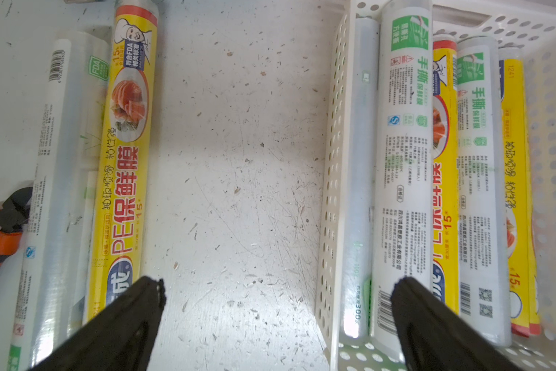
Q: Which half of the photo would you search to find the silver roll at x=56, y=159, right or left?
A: left
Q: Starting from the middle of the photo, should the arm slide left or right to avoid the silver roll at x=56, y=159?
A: right
